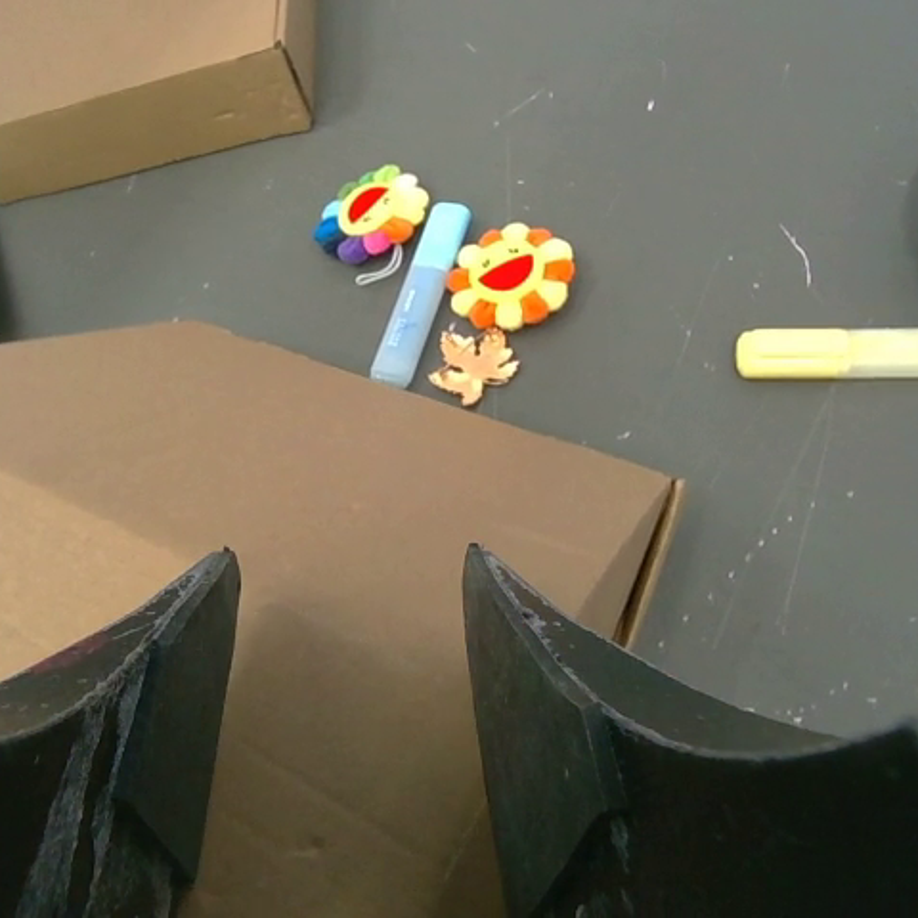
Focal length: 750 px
<question>Distance from the jaw tips to the flower toy near 511,278 along the approach axis? A rough figure will do.</question>
<answer>25 cm</answer>
<question>Left of the end effector or right of it, where's the flower toy near 511,278?</question>
<answer>Right</answer>
